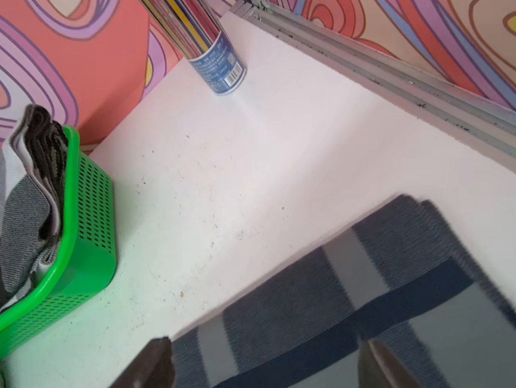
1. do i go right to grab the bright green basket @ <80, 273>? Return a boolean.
false
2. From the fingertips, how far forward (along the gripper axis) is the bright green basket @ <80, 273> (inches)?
Looks like 7.9 in.
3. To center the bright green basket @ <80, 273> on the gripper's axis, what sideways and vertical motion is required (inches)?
Move 9.1 in left and 5.6 in down.
